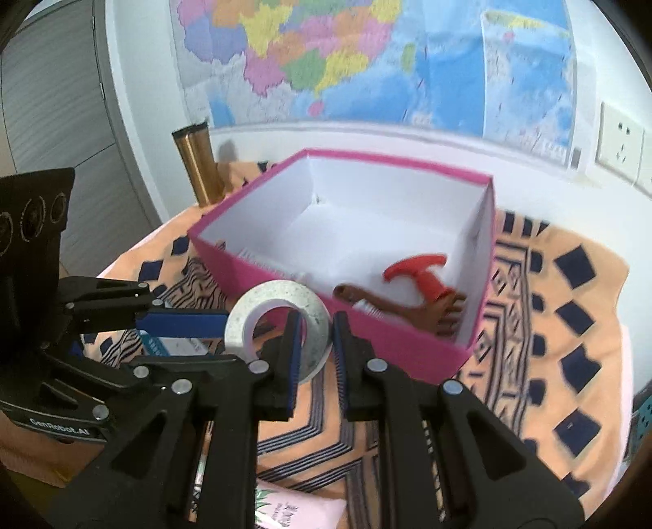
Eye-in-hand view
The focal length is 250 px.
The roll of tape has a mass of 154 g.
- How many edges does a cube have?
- Twelve edges
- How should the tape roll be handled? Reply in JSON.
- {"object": "tape roll", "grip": "pinch firmly by the rim", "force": "moderate", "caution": "avoid crushing the ring"}
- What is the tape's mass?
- The roll of tape has a mass of 154 g.
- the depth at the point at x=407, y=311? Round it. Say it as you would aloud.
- Twenty-three centimetres.
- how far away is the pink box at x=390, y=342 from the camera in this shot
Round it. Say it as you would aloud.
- Fifteen centimetres.
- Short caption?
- Robot gripper holding a roll of tape
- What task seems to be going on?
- The gripper seems to be moving a roll of tape into or out of the pink box.
